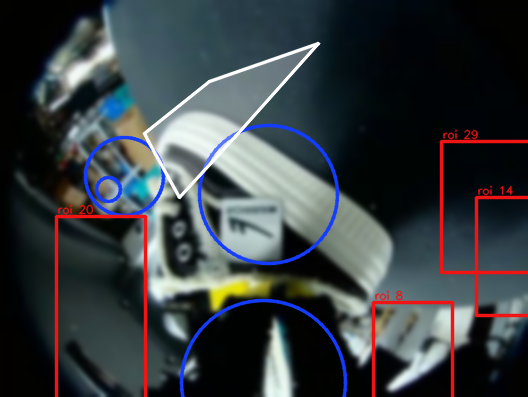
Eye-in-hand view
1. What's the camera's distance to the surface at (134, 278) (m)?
2.623 m, roughly.
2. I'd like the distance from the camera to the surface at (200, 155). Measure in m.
That's 0.115 m.
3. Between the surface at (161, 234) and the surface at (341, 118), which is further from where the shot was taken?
The surface at (161, 234).
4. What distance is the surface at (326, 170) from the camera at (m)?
Maybe 0.094 m.
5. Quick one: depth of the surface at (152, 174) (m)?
The surface at (152, 174) sits about 0.437 m away.
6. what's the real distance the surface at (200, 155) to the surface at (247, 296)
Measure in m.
About 0.100 m, straight-line.
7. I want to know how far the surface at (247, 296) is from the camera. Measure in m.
It's about 0.078 m away.
